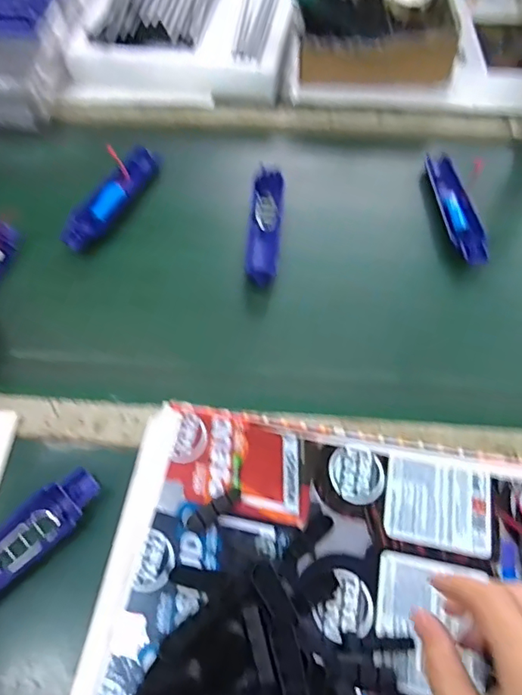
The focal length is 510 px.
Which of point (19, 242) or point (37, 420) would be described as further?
point (19, 242)

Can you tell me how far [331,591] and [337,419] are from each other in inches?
5.50

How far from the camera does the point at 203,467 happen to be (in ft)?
1.337

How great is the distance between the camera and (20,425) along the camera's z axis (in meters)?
0.440

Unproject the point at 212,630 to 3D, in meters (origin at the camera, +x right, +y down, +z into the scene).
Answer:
(-0.032, 0.183, 0.332)

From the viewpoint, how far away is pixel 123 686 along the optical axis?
0.338 metres

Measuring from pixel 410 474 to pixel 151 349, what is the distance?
0.973 feet

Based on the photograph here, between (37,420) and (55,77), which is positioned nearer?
(37,420)

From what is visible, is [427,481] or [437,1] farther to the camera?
[437,1]

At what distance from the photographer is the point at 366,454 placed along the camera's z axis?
416 mm

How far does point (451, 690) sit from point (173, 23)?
31.57 inches

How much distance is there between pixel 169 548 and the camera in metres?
0.381

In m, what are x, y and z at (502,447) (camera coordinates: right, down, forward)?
(0.201, 0.083, 0.428)

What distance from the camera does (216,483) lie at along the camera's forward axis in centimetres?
40.2

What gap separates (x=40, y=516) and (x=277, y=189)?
415 millimetres

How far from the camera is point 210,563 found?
0.378 metres

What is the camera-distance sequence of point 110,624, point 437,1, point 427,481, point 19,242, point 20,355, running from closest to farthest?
1. point 110,624
2. point 427,481
3. point 20,355
4. point 19,242
5. point 437,1

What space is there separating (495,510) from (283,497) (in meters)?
0.163

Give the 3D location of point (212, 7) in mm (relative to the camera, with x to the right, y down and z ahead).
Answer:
(-73, -510, 760)

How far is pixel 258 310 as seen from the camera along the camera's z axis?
1.745 feet

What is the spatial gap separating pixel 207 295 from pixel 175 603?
0.327 metres

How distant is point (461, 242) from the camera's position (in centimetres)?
54.1

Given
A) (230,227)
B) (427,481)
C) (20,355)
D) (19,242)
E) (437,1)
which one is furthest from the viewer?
(437,1)
